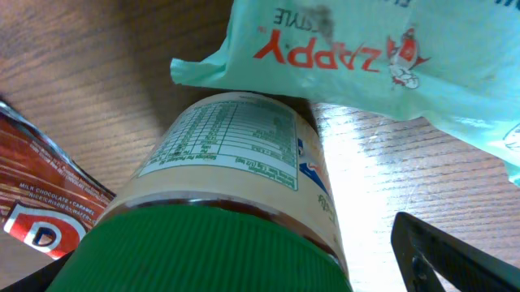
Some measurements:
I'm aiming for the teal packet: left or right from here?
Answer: right
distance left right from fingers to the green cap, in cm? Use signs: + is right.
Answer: -1.6
